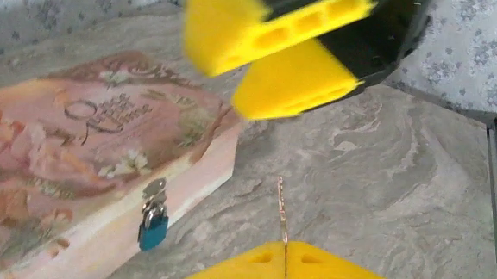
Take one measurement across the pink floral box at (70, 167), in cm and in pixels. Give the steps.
Real size: about 19.1 cm
Edge pixels: (6, 88), (138, 251)
Size in pixels = sqrt((138 - 6)^2 + (251 - 88)^2) = 210 px
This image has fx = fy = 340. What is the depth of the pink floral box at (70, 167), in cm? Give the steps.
Depth = focal length * real size / size in pixels = 340 * 19.1 / 210 = 30.9 cm
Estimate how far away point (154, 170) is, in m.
0.27
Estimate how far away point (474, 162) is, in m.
0.50
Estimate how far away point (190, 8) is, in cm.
11.1
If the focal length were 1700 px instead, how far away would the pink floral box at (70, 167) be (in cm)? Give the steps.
Depth = focal length * real size / size in pixels = 1700 * 19.1 / 210 = 154.6 cm
